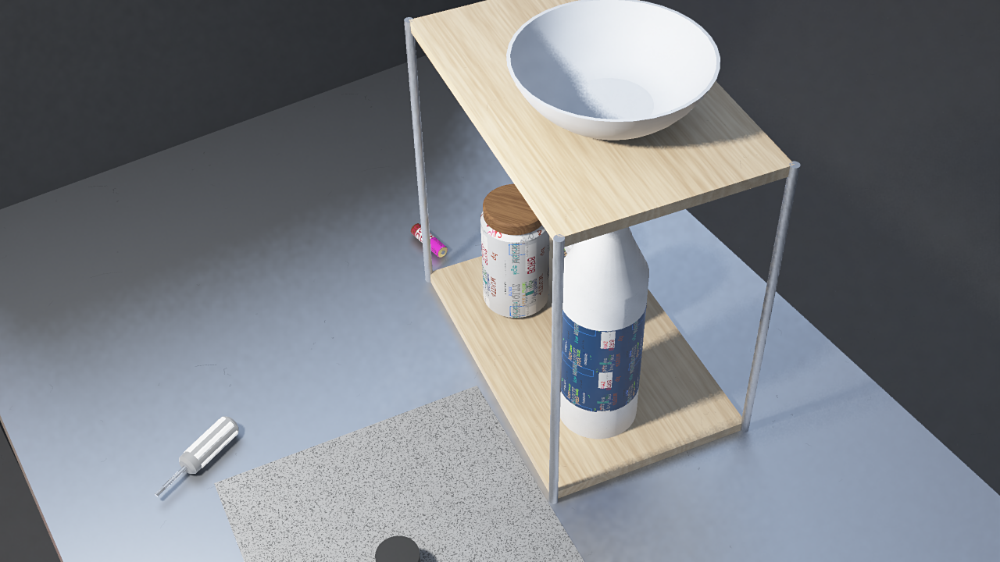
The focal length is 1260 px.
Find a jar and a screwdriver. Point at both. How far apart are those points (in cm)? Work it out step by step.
Jar: pixel (513, 254), depth ≈ 123.7 cm
Screwdriver: pixel (205, 448), depth ≈ 118.1 cm
Offset in the image plane ≈ 34.1 cm
Depth offset = 123.7 - 118.1 = 5.6 cm
Distance = sqrt(offset in the image plane^2 + depth offset^2) = sqrt(34.1^2 + 5.6^2) = 34.6 cm
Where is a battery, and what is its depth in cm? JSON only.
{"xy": [434, 241], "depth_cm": 138.7}
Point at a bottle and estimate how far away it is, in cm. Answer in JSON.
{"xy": [602, 334], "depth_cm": 109.2}
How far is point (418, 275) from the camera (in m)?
1.371
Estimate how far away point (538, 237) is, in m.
1.233
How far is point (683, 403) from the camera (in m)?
1.223
